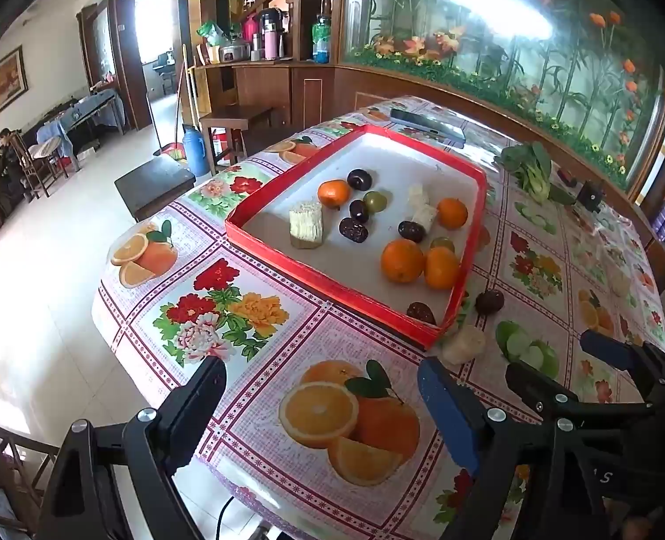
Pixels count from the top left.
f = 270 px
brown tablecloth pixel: No brown tablecloth visible
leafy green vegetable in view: Yes
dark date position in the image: (490, 302)
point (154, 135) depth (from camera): 2238 millimeters
